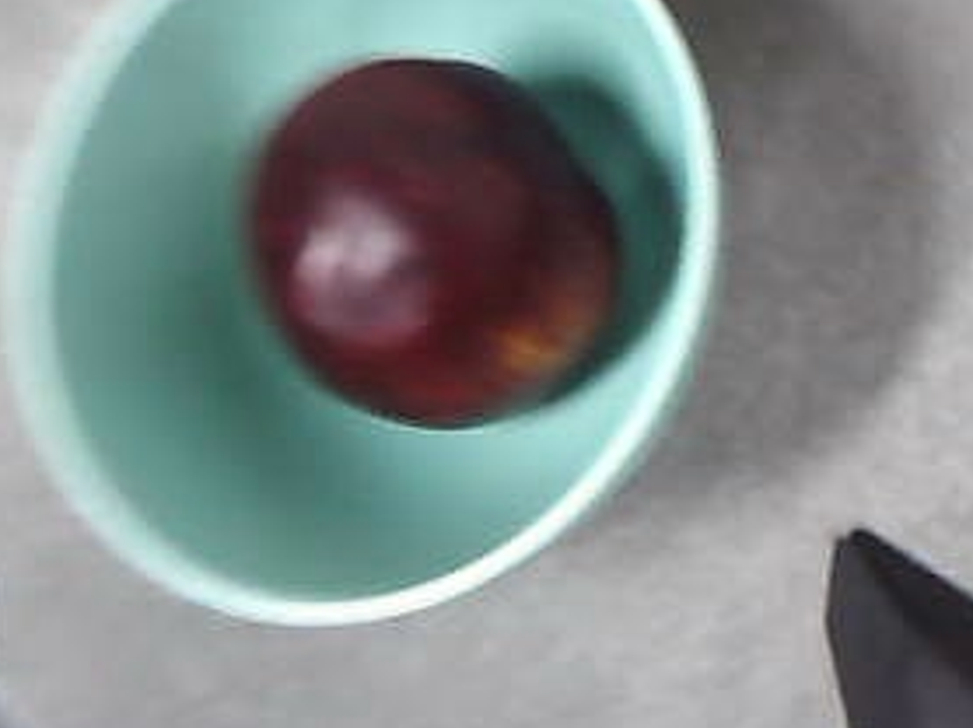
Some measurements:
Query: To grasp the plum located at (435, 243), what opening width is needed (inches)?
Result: 2.1 in
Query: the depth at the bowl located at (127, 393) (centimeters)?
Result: 26.9 cm
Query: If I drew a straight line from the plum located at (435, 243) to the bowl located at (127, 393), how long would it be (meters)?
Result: 0.070 m
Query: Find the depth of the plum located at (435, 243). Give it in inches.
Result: 9.1 in
